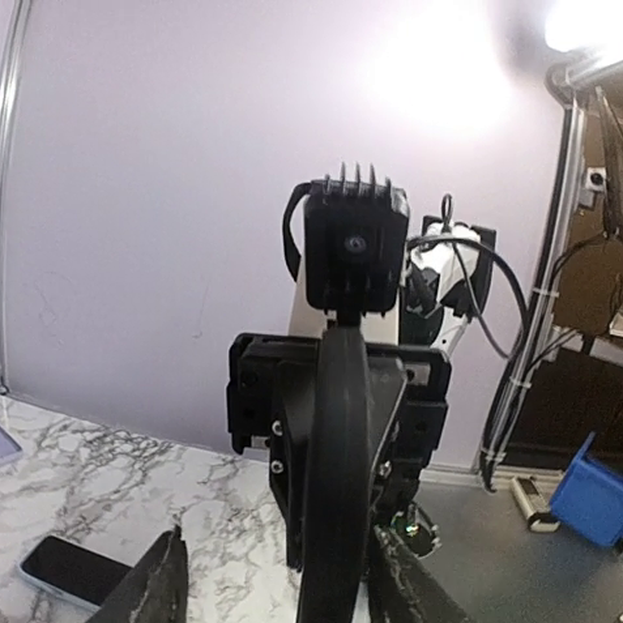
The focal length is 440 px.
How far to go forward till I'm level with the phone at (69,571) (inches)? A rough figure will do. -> 7 in.
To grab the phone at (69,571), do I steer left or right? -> Left.
